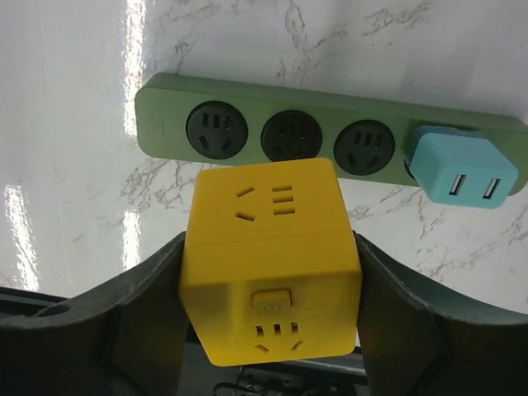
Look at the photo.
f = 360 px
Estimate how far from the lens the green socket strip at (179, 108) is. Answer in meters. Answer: Around 0.207 meters.
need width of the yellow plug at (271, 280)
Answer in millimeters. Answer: It measures about 57 millimeters.
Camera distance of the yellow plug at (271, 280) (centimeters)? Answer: Roughly 11.3 centimeters from the viewpoint.
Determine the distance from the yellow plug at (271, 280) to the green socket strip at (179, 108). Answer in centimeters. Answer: ~13.2 centimeters
